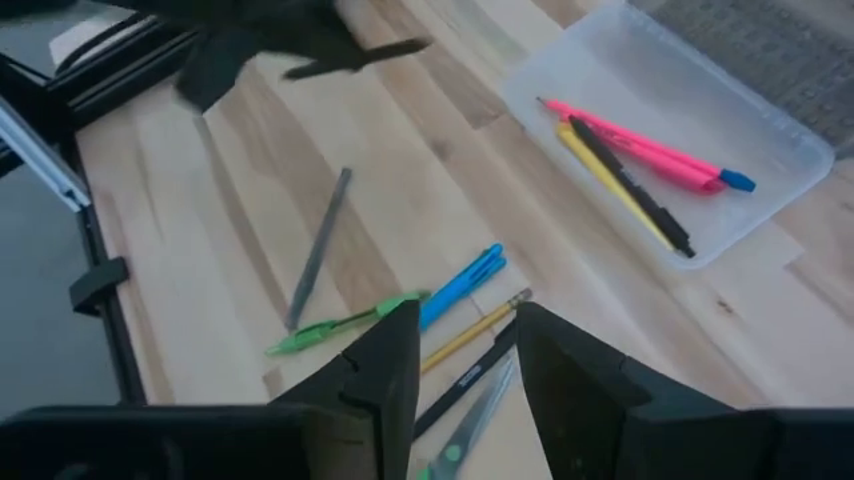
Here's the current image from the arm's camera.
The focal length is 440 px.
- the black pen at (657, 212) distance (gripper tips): 275mm
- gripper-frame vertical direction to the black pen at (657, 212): down
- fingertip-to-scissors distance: 229mm
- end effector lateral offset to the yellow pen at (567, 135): right by 108mm
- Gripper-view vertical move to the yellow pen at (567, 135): up
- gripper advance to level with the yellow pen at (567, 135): 277mm
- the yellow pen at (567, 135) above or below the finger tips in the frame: above
